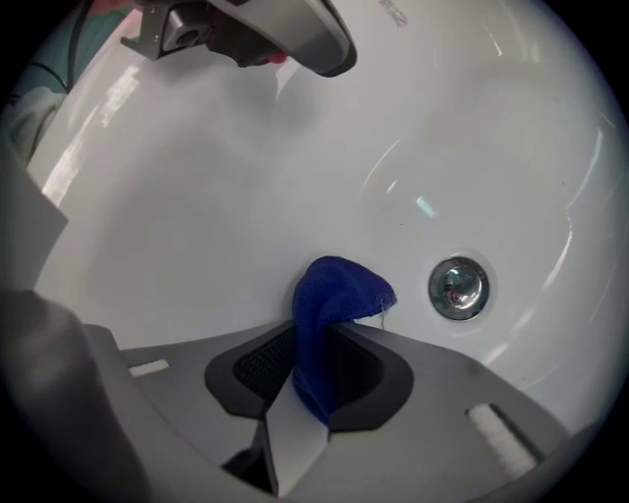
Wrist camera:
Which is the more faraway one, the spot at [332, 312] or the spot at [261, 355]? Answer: the spot at [332, 312]
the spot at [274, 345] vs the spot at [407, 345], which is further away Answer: the spot at [274, 345]
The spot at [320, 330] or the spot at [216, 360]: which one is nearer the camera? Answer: the spot at [216, 360]
